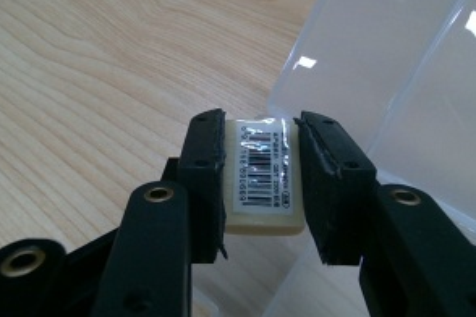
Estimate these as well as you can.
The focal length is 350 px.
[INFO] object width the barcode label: 0.6 in.
